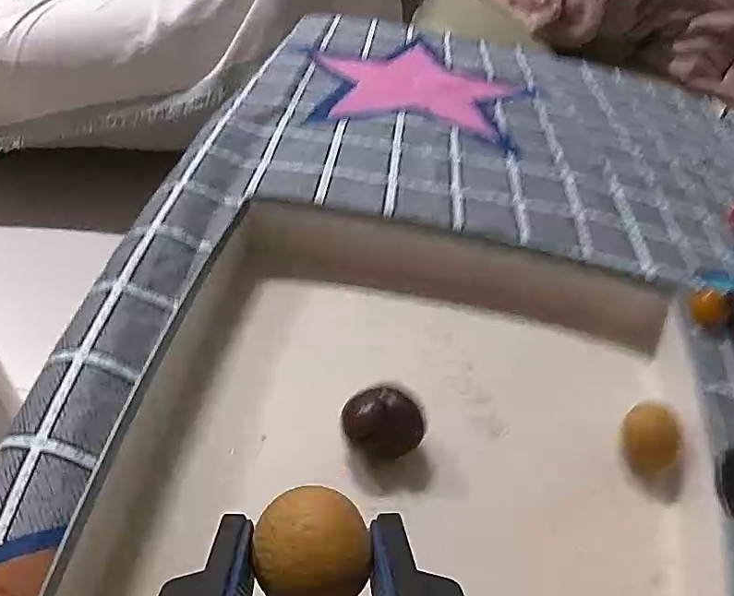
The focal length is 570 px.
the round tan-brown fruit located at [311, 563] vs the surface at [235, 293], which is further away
the surface at [235, 293]
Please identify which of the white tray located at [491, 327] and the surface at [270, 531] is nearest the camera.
the surface at [270, 531]
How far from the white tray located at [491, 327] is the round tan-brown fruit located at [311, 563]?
17.3 cm
